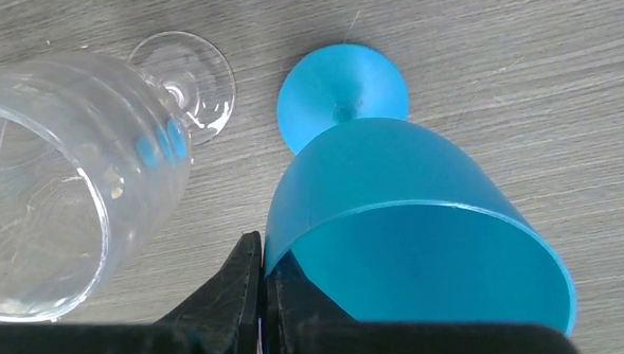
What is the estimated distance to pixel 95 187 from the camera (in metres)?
0.10

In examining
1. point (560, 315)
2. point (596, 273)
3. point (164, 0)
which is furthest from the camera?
point (596, 273)

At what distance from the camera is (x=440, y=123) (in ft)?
0.92

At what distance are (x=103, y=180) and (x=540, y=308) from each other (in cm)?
11.6

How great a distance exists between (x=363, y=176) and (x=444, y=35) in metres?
0.17

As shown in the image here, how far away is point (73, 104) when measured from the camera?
10.5 centimetres

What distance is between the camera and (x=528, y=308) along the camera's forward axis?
130mm

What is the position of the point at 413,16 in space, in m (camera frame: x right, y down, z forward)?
(0.055, -0.088, 0.258)

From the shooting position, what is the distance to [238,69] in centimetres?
26.6

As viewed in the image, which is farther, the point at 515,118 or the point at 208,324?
the point at 515,118

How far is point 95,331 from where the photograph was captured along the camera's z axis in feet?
0.11

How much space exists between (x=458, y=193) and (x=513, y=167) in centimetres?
20.3

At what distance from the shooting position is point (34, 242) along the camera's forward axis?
0.13m

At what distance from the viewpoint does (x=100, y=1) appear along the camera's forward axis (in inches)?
9.86

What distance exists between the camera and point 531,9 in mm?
259

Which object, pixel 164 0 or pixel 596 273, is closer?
pixel 164 0

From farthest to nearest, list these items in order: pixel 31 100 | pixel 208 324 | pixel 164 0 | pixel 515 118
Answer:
pixel 515 118
pixel 164 0
pixel 31 100
pixel 208 324

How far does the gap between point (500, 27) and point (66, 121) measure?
237 mm

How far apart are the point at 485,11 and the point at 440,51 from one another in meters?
0.03

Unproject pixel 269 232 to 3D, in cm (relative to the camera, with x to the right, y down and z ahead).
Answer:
(-1.2, 1.5, 12.5)

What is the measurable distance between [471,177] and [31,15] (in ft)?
0.85

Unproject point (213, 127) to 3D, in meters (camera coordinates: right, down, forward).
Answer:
(-0.061, -0.030, 0.277)

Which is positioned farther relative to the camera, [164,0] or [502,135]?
[502,135]
